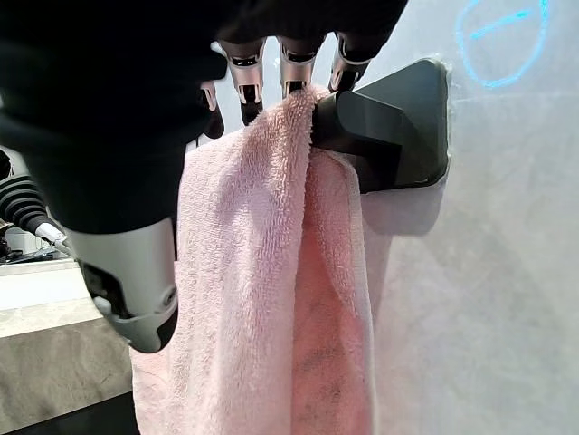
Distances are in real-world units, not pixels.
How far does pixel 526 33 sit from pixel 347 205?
130mm

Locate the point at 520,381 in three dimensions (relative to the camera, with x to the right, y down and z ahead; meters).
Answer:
(0.127, 0.078, 0.146)

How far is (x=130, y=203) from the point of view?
0.059 meters

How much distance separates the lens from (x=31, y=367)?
0.451m

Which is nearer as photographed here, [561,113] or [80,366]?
[561,113]

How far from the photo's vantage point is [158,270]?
7.3cm

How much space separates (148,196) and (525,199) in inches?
7.05

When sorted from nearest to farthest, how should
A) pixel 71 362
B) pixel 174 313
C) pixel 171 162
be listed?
pixel 171 162 → pixel 174 313 → pixel 71 362

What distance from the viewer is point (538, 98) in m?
0.143

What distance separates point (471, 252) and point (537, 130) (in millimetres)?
70

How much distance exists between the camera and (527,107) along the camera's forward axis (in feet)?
0.482

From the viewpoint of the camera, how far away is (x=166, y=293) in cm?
7.8

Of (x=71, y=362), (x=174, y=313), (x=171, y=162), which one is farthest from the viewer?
(x=71, y=362)

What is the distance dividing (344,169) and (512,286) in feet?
0.356

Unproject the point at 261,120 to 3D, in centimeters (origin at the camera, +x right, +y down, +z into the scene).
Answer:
(-0.6, -5.2, 13.6)

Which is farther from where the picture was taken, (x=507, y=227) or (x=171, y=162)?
(x=507, y=227)

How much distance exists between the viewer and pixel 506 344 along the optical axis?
0.501 feet

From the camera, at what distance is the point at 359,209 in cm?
14.9

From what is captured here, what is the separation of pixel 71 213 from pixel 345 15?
0.277 feet

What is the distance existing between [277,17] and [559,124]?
14.8cm

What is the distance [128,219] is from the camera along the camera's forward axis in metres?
0.061

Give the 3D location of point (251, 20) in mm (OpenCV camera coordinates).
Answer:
(-6, -58, 79)

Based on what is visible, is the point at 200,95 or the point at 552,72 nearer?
the point at 200,95
